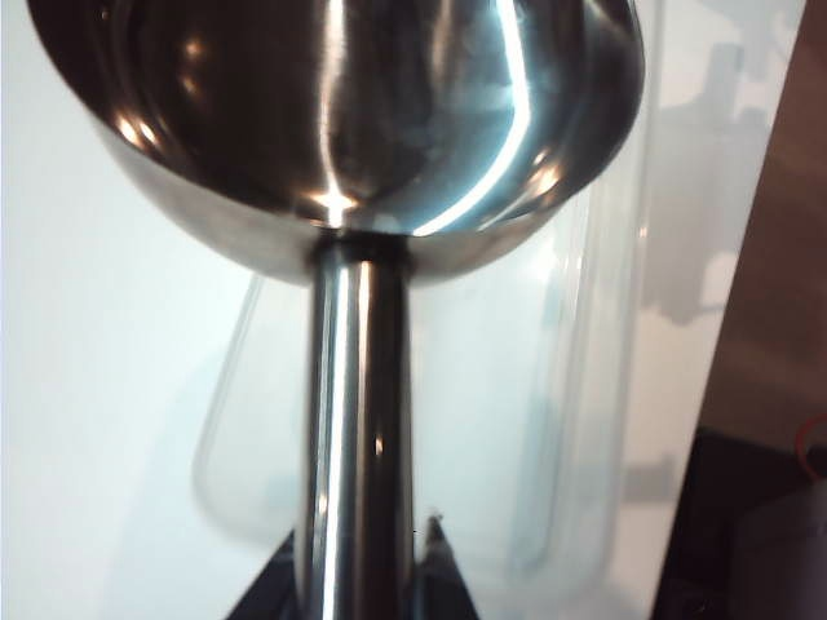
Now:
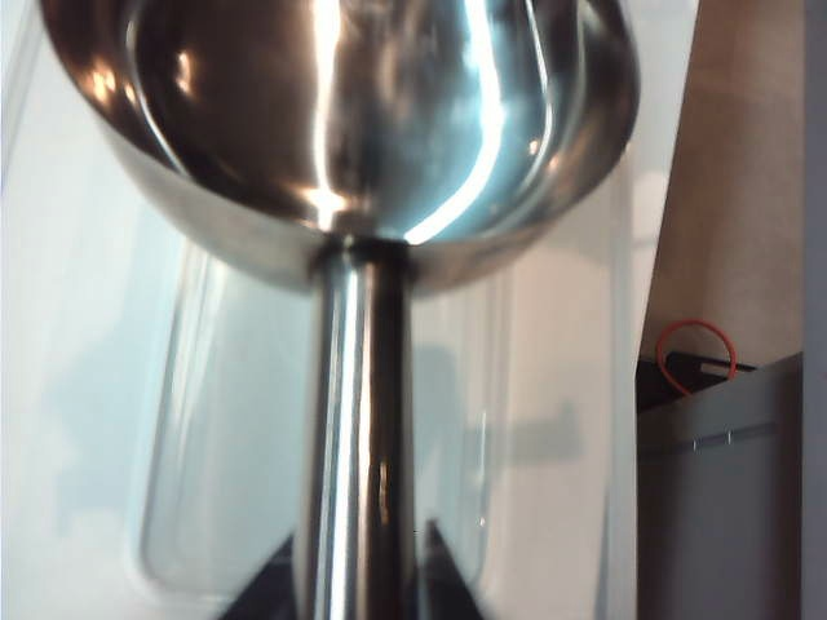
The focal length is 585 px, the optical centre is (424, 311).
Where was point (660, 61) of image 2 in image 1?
[734, 165]
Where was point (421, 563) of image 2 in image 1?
on the gripper
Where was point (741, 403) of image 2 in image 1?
out of view
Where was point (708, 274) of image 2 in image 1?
out of view
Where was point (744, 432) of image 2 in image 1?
out of view
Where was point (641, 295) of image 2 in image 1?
[709, 351]
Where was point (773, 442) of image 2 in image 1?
out of view
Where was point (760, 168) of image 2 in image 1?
out of view
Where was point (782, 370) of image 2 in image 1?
out of view
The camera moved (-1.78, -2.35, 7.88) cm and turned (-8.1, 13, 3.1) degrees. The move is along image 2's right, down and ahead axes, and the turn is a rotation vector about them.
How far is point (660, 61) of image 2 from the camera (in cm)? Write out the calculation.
Match in image 1: (734, 165)
Lens distortion: small
Corrected for the turn = (734, 165) rotated by (8.1, -13, -3.1) degrees = (580, 78)
Parallax in x = 580 − 660 = -80 px
Pixels from centre = 580 − 424 = 156 px
Depth = (focal length × move right − pixels from centre × move ahead) / parallax = (585 × (-1.78) − 156 × 7.88) / (-80) = (-1041.3 − 1229.28) / (-80) = -2270.58 / (-80) = 28.4 cm
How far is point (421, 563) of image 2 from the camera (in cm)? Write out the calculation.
Match in image 1: it moves with the camera, so can't triangulate
Depth by eye ≈ 8.5 cm
